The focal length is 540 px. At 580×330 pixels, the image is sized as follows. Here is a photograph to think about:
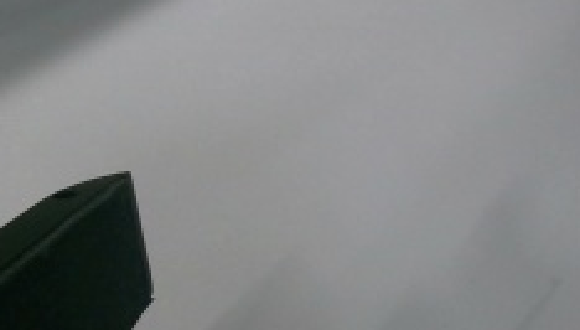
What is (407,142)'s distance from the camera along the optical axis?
149mm

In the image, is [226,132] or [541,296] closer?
[541,296]

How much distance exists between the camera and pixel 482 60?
166 millimetres

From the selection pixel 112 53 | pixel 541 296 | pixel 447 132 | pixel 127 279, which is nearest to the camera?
pixel 127 279

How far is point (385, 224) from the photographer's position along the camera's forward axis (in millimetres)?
134

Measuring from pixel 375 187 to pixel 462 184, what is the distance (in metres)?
0.02

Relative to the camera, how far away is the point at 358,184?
0.464 ft

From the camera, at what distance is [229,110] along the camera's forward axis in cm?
15.8

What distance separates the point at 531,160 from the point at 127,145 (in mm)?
111

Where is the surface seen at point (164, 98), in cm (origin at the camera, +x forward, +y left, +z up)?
(16.2, 3.5, 1.9)

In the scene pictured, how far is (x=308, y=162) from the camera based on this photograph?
146 mm

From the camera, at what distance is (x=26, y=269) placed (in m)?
0.07

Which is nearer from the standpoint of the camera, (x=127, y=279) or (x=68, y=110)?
(x=127, y=279)

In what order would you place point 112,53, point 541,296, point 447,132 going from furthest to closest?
point 112,53, point 447,132, point 541,296

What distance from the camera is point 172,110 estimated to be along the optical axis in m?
0.16

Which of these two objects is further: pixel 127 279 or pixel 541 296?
pixel 541 296

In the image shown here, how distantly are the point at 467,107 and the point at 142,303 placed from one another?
10.7 centimetres

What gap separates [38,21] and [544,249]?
0.17 meters

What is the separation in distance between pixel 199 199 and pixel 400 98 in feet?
0.21

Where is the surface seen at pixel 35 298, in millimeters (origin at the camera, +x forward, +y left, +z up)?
(68, 30, -16)

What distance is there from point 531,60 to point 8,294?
0.16 m

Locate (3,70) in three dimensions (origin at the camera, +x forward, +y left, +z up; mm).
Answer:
(170, 82, 27)

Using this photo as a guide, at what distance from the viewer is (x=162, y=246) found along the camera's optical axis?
0.440ft
